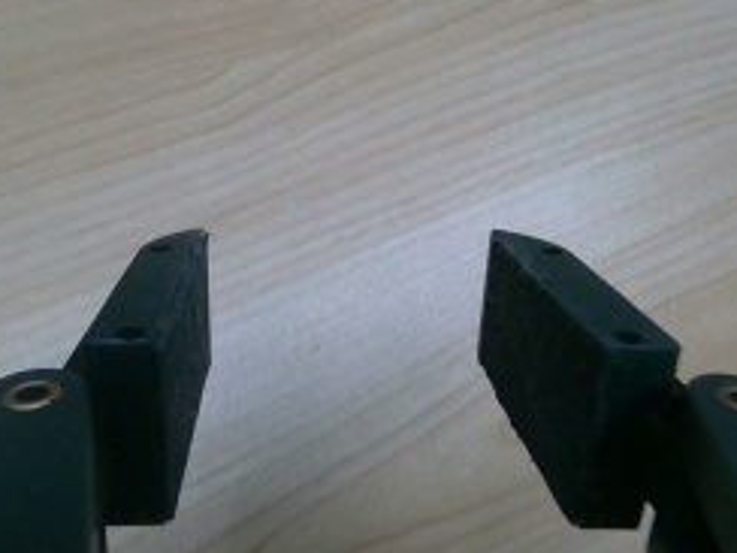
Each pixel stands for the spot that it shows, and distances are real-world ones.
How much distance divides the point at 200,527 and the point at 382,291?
6.7 centimetres

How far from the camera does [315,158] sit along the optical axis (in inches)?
7.06

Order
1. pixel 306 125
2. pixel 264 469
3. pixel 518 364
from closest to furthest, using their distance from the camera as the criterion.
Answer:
pixel 518 364, pixel 264 469, pixel 306 125

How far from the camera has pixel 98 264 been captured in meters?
0.15

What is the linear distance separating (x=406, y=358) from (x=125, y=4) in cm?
14.9

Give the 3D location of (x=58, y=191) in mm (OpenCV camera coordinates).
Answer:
(-82, -22, 164)

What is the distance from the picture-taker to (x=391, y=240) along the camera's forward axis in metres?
0.17

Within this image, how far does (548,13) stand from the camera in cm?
22.3

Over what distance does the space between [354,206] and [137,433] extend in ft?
0.35

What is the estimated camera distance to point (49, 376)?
0.221 feet

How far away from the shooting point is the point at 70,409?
0.206 ft

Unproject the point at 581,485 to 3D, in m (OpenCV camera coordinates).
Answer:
(0.024, 0.024, 0.080)

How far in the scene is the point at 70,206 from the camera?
161 mm

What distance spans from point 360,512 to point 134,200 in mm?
95

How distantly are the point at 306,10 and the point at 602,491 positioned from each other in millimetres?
180

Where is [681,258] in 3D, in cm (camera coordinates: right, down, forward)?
(7.8, -0.5, 17.7)

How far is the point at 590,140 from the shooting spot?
0.19 m

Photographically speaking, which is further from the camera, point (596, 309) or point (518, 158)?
point (518, 158)

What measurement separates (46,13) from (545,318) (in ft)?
0.63

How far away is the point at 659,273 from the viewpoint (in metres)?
0.17

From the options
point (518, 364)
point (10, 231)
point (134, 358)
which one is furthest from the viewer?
point (10, 231)

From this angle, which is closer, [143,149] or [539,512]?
[539,512]
